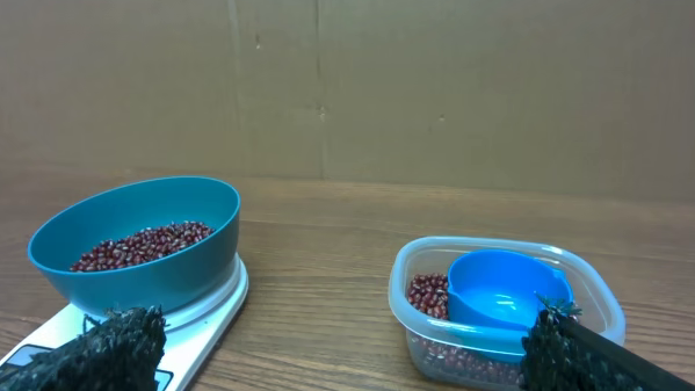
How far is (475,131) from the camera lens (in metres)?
0.57

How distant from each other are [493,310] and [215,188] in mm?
287

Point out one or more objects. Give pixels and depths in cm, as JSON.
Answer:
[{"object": "scale", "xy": [180, 324], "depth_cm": 31.1}]

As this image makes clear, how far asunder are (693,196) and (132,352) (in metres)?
0.72

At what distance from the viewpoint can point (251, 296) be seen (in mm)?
387

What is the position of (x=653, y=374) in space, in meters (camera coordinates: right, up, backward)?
(0.051, -0.030, -0.063)

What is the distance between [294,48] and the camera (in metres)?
0.58

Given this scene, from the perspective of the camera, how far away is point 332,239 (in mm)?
482

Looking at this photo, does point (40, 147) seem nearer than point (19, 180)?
No

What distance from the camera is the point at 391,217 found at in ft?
1.74

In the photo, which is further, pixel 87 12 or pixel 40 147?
pixel 40 147

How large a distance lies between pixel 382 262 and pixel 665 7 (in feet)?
1.55

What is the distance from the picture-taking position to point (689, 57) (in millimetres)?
474

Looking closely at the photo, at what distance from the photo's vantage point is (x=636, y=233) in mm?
471

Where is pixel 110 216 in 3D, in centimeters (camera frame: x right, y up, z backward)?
(-24.1, -2.1, -38.2)

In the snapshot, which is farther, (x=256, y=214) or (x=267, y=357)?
(x=256, y=214)

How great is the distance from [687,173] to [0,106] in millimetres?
1195

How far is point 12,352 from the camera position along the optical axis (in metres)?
0.30
